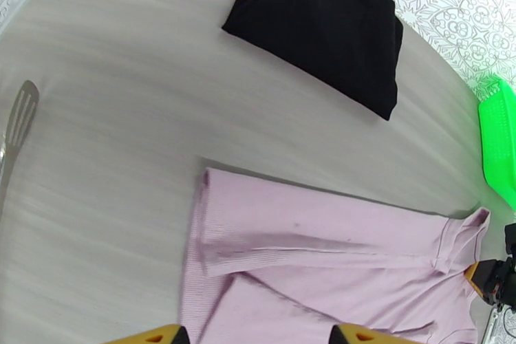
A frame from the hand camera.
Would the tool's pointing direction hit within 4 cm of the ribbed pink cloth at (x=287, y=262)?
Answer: no
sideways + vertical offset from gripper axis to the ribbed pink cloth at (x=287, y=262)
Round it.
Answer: It's 3 cm to the right and 9 cm down in the gripper's frame.
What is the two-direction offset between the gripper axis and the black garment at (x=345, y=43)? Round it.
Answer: The sideways and vertical offset from the gripper's axis to the black garment at (x=345, y=43) is 11 cm to the right and 12 cm up.
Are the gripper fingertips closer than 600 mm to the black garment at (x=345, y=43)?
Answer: yes
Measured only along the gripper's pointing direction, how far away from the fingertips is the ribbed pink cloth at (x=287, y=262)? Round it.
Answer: About 15 cm, forward only.
